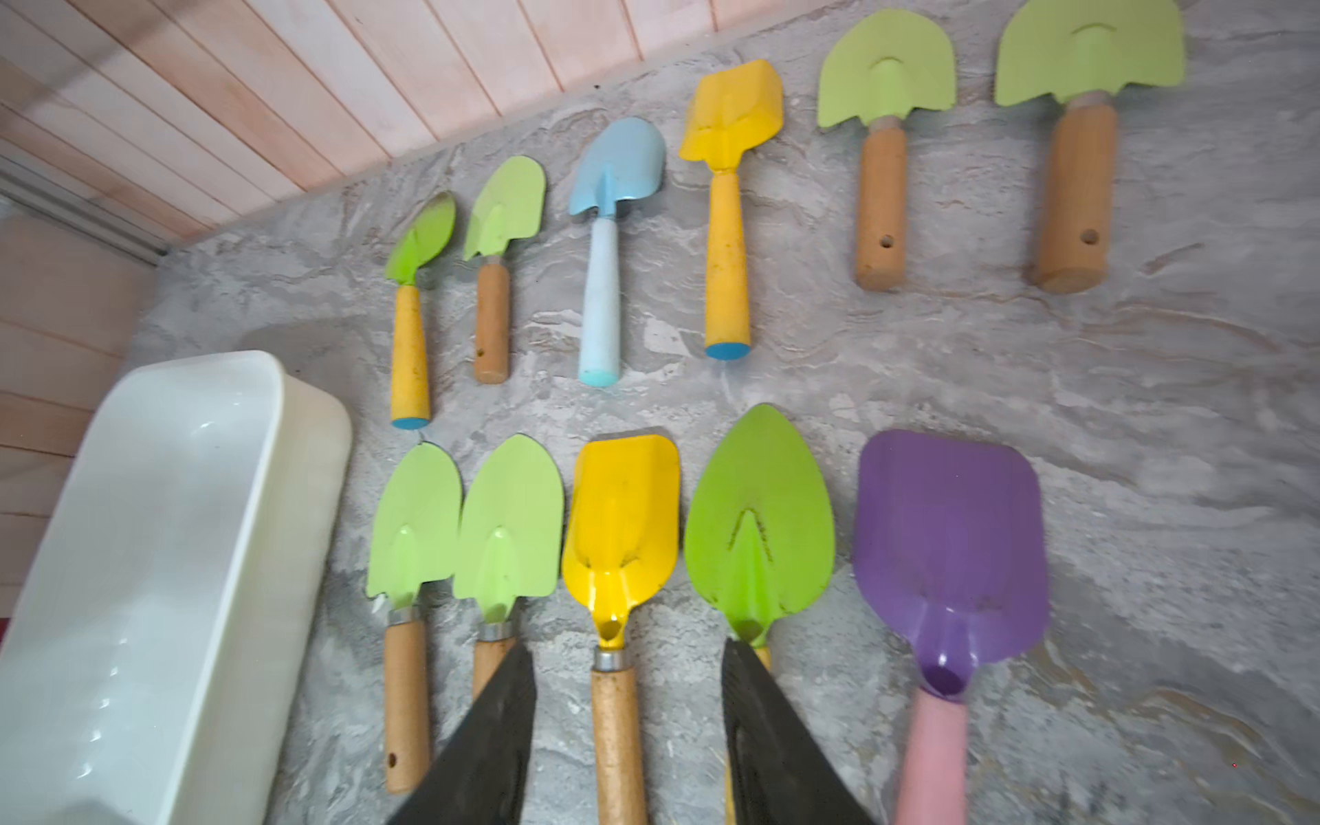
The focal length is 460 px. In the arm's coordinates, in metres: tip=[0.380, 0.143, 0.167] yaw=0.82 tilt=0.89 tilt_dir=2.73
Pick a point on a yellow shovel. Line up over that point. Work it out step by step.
Yellow shovel: pixel (621, 514)
Spot straight below the gripper: (745, 630)
Gap right in the image ≈ -0.063 m
Gap up in the image ≈ 0.052 m
Image right, in the arm's axes = (cos(yaw), sin(yaw)) = (cos(0.82), sin(0.82)) = (0.682, 0.731)
Image up, in the arm's axes = (-sin(yaw), cos(yaw)) = (-0.731, 0.682)
Move = gap right · image right + gap up · image up = -0.063 · (0.682, 0.731) + 0.052 · (-0.731, 0.682) = (-0.081, -0.011) m
Target = tip + move = (0.380, 0.143) + (-0.081, -0.011) = (0.299, 0.132) m
Length of the move = √((-0.081)² + (-0.011)²) = 0.082 m
Lined up before the move (within 0.02 m)? 0.082 ≥ 0.02, so no
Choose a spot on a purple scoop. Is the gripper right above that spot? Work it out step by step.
Purple scoop: pixel (951, 542)
Spot straight below the gripper: (745, 630)
Gap right in the image ≈ 0.087 m
Gap up in the image ≈ 0.034 m
Image right, in the arm's axes = (cos(yaw), sin(yaw)) = (cos(0.82), sin(0.82)) = (0.682, 0.731)
Image up, in the arm's axes = (-sin(yaw), cos(yaw)) = (-0.731, 0.682)
Move = gap right · image right + gap up · image up = 0.087 · (0.682, 0.731) + 0.034 · (-0.731, 0.682) = (0.034, 0.087) m
Target = tip + move = (0.380, 0.143) + (0.034, 0.087) = (0.414, 0.230) m
Length of the move = √(0.034² + 0.087²) = 0.093 m
Lined up (within 0.02 m)? 0.093 ≥ 0.02, so no
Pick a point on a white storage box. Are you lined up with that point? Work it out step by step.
White storage box: pixel (306, 465)
Spot straight below the gripper: (745, 630)
Gap right in the image ≈ -0.278 m
Gap up in the image ≈ 0.088 m
Image right, in the arm's axes = (cos(yaw), sin(yaw)) = (cos(0.82), sin(0.82)) = (0.682, 0.731)
Image up, in the arm's axes = (-sin(yaw), cos(yaw)) = (-0.731, 0.682)
Move = gap right · image right + gap up · image up = -0.278 · (0.682, 0.731) + 0.088 · (-0.731, 0.682) = (-0.254, -0.143) m
Target = tip + move = (0.380, 0.143) + (-0.254, -0.143) = (0.126, 0.000) m
Length of the move = √((-0.254)² + (-0.143)²) = 0.291 m
Lined up (within 0.02 m)? 0.291 ≥ 0.02, so no
